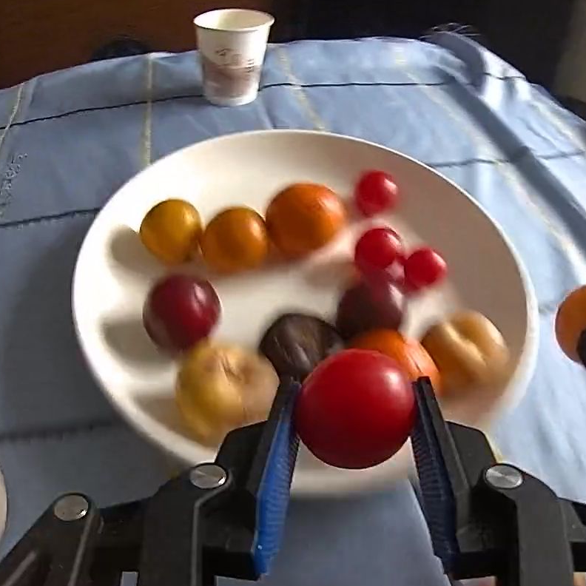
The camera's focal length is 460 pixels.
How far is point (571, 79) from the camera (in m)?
1.49
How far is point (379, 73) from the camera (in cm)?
51.5
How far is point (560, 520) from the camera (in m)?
0.06
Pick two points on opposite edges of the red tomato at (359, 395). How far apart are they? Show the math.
Physical size ≈ 3.1 cm
Opposite edges: (340, 468), (372, 351)
Apparent size = √((372 − 340)² + (468 − 351)²) = 121 px
